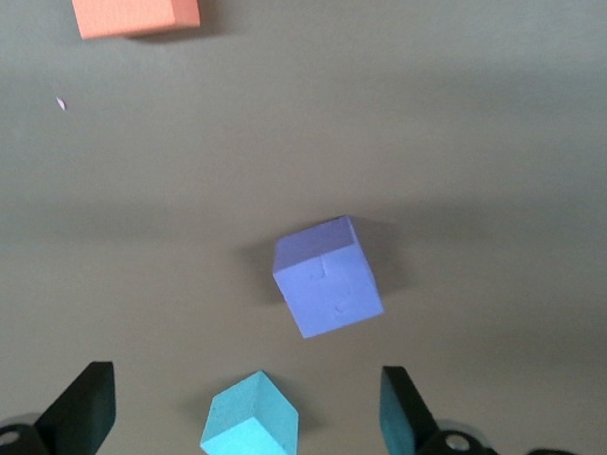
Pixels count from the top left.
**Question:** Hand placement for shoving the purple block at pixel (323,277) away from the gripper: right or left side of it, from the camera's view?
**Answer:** left

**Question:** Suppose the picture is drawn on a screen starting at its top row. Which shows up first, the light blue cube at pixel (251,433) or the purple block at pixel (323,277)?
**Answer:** the purple block

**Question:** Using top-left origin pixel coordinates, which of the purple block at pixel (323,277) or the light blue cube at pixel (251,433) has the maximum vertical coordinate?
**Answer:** the light blue cube

